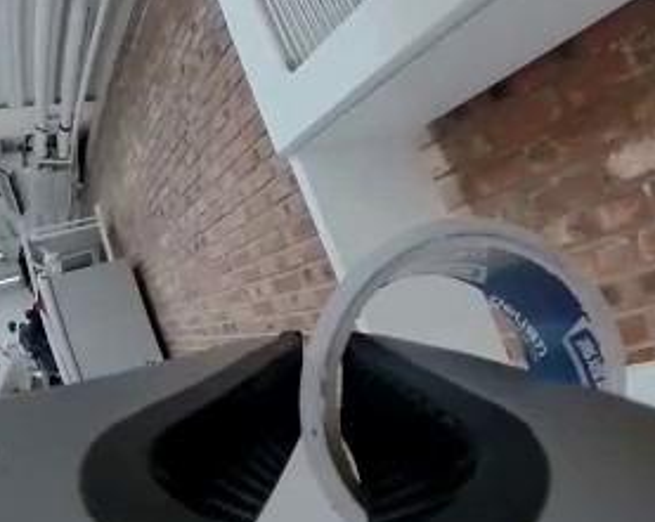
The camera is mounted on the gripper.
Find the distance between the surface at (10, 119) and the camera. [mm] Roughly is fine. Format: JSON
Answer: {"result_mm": 2054}
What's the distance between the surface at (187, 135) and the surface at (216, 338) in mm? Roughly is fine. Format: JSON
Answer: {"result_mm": 897}
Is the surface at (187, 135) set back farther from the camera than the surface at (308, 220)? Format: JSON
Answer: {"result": true}
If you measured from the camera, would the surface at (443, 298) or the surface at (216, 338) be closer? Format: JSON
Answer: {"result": "surface at (443, 298)"}
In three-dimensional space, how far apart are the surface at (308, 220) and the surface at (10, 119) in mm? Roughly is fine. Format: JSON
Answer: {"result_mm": 2816}
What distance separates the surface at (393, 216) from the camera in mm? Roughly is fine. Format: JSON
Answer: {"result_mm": 451}
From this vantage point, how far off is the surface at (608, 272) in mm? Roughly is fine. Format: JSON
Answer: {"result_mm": 464}
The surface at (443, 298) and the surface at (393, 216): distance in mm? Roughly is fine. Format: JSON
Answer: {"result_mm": 132}
